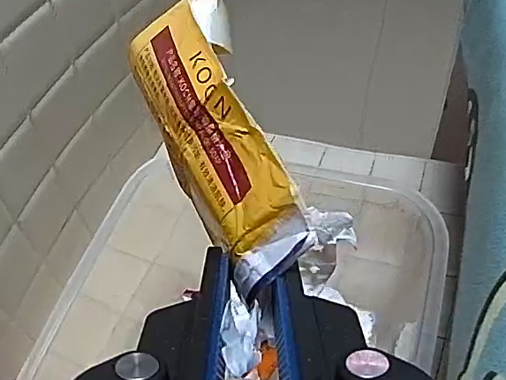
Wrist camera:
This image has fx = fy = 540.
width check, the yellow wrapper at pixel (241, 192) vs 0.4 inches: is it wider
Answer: yes
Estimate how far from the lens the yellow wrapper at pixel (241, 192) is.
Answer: 0.122 meters
